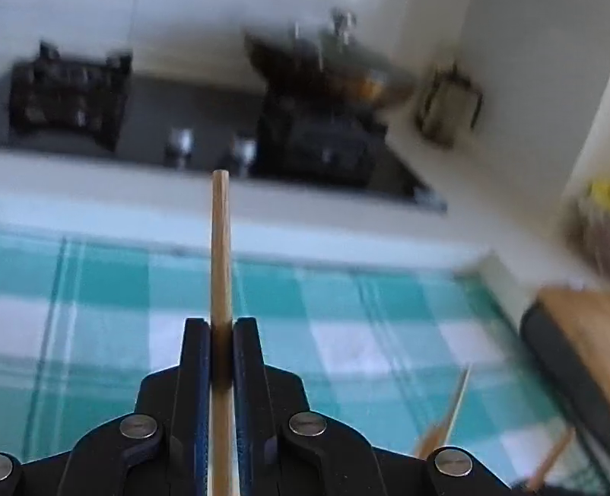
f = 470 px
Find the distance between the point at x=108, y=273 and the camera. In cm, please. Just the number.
45.9

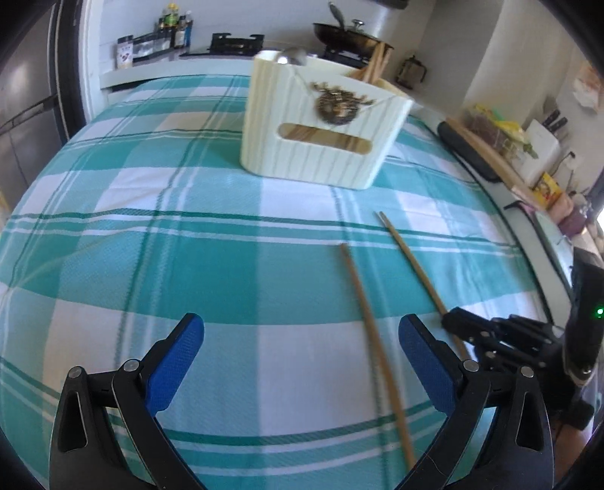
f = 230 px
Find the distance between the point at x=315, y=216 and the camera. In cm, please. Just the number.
22.3

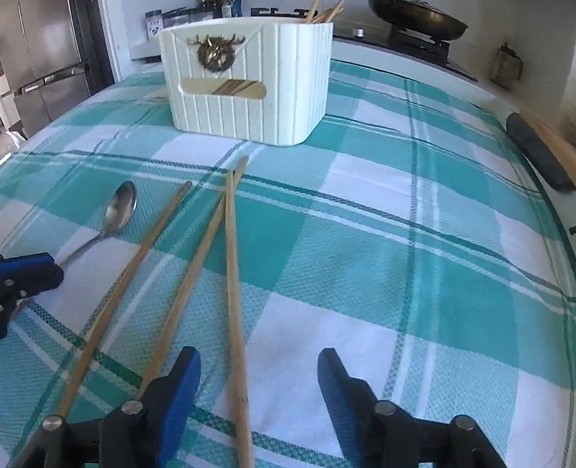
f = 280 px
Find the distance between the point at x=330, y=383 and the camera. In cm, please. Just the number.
9.3

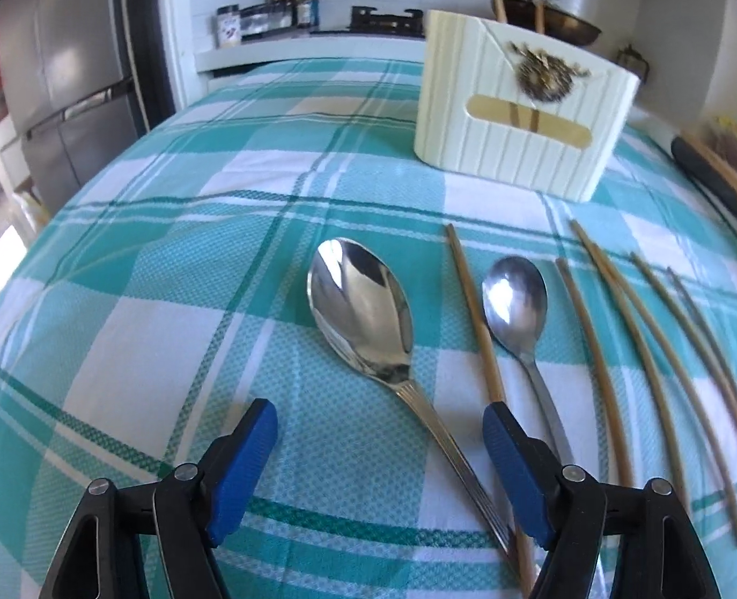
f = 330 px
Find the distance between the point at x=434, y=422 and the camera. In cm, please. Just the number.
11.8

